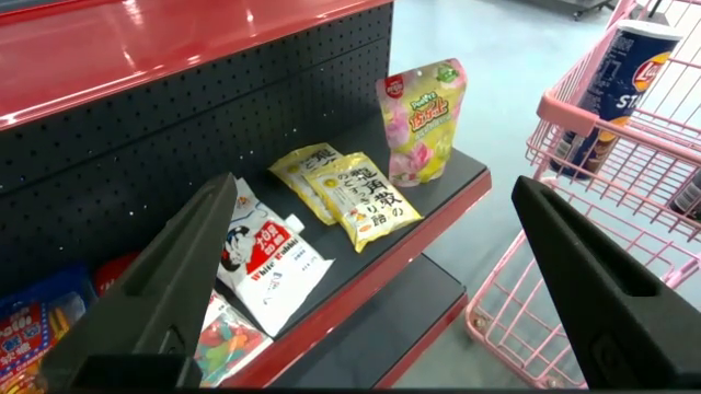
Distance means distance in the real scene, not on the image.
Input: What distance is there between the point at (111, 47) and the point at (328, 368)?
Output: 0.795 metres.
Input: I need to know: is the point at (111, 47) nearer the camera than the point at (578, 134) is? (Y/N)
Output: Y.
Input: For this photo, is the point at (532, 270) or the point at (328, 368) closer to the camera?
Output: The point at (328, 368).
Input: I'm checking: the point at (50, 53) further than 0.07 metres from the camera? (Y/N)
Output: Y.
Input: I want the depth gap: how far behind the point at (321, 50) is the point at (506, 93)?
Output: 1.279 metres.
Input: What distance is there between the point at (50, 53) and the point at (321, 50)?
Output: 0.540 metres.
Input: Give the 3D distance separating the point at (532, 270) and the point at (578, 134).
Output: 0.754 metres.
